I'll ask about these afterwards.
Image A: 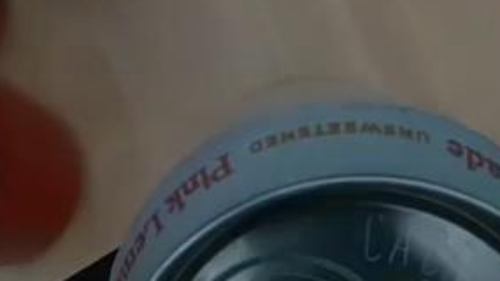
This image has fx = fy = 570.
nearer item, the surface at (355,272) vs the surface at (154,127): surface at (355,272)
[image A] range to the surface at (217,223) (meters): 0.064
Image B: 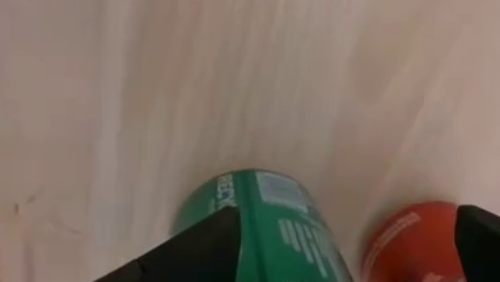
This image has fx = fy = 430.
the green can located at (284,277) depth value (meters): 0.099
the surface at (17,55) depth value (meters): 0.189
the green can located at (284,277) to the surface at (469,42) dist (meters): 0.132
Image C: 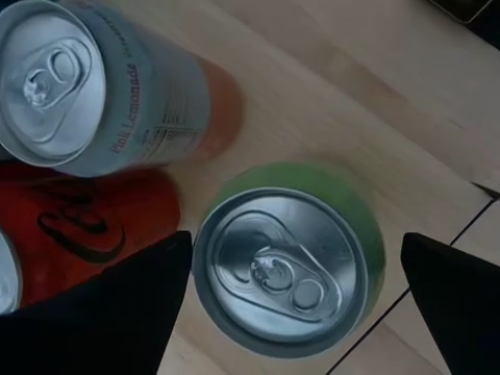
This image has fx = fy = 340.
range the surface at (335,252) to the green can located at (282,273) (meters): 0.017
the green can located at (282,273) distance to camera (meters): 0.100
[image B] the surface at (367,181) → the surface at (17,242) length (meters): 0.170
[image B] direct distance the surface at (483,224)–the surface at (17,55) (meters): 0.186
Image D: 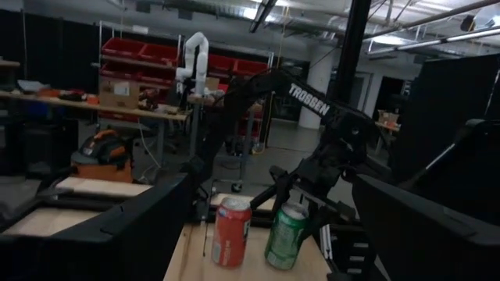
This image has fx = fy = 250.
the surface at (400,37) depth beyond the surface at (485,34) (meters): 0.819
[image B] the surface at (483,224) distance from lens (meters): 0.085
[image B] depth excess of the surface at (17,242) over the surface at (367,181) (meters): 0.033
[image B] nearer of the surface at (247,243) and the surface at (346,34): surface at (247,243)
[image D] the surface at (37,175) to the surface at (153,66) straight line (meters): 2.310
